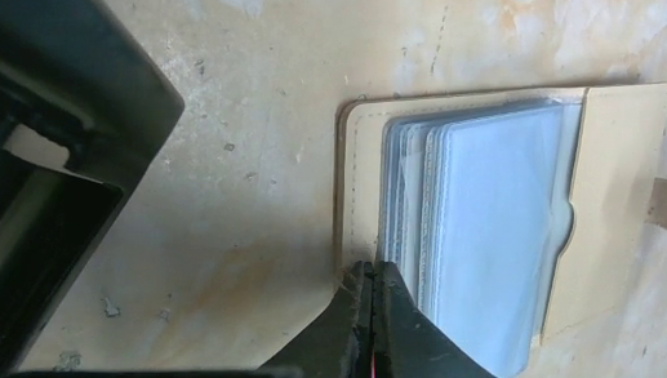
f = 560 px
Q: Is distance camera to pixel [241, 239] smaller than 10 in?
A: Yep
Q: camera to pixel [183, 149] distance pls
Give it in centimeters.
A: Looks like 11.5 cm.
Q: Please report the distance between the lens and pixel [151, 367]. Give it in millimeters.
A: About 124 mm.
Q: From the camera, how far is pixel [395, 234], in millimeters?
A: About 152 mm.
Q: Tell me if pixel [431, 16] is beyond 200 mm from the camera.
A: Nope
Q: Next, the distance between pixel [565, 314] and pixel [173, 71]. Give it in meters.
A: About 0.184 m apart.
